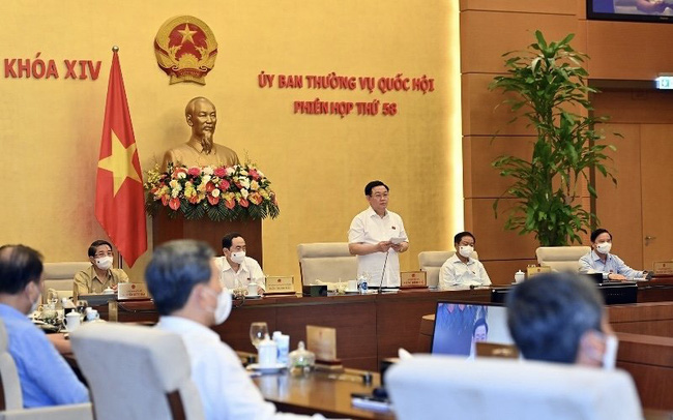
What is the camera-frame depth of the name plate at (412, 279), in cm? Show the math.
Edges: (400, 280), (426, 279)
Physical size across the view ~ 17.8 cm
Size in the image = sqrt((426 - 400)**2 + (280 - 279)**2) = 26 px
Focal length ~ 1130 px
Distance from the camera = focal length * physical size / size in the image = 1130 * 17.8 / 26 = 773.6 cm
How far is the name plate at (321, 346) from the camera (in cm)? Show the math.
Edges: (321, 326), (321, 361)
Physical size across the view ~ 12.4 cm
Size in the image = 361 - 326 = 35 px
Distance from the camera = focal length * physical size / size in the image = 1130 * 12.4 / 35 = 400.3 cm
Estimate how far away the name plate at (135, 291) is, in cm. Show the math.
Edges: (116, 292), (148, 291)
Physical size across the view ~ 18.8 cm
Size in the image = sqrt((148 - 116)**2 + (292 - 291)**2) = 32 px
Distance from the camera = focal length * physical size / size in the image = 1130 * 18.8 / 32 = 663.9 cm
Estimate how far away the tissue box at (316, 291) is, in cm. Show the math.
Edges: (302, 290), (327, 290)
Physical size across the view ~ 16.7 cm
Size in the image = 327 - 302 = 25 px
Distance from the camera = focal length * physical size / size in the image = 1130 * 16.7 / 25 = 754.8 cm
